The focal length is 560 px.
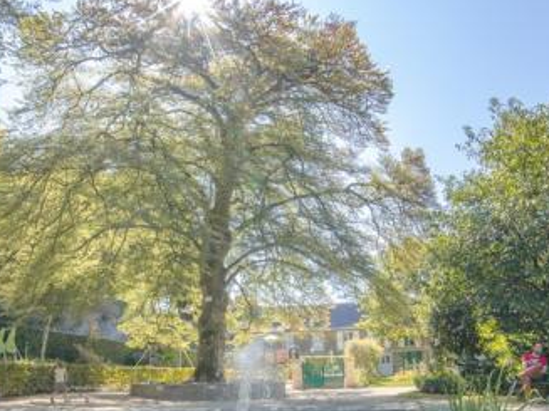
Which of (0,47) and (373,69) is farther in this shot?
(373,69)

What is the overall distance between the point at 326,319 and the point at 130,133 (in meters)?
12.8

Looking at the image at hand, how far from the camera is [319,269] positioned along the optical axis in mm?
19612

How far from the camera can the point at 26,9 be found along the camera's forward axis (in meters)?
9.83

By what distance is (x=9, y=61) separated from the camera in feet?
34.9

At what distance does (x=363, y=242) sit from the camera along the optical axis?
18.5m

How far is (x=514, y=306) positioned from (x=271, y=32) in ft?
34.1

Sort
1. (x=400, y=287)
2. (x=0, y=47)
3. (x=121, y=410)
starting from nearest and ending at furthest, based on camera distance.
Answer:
1. (x=0, y=47)
2. (x=121, y=410)
3. (x=400, y=287)

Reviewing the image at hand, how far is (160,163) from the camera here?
49.0ft

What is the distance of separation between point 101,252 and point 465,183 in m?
12.3

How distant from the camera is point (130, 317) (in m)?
24.5

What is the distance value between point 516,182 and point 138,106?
449 inches

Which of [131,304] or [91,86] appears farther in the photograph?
[131,304]

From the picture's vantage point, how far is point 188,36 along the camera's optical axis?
16.7 m

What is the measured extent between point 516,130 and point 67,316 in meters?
15.9

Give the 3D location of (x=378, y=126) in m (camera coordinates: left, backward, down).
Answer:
(-3.49, -18.82, -2.66)

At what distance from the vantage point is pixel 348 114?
18799mm

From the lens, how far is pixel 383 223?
19525mm

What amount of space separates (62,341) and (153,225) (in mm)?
22816

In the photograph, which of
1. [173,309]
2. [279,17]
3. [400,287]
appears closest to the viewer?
[279,17]

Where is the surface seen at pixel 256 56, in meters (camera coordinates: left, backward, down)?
(0.57, -17.44, -4.67)

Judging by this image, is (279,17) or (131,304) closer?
(279,17)

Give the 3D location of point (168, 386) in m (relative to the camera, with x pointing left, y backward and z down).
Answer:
(3.46, -18.66, 5.92)
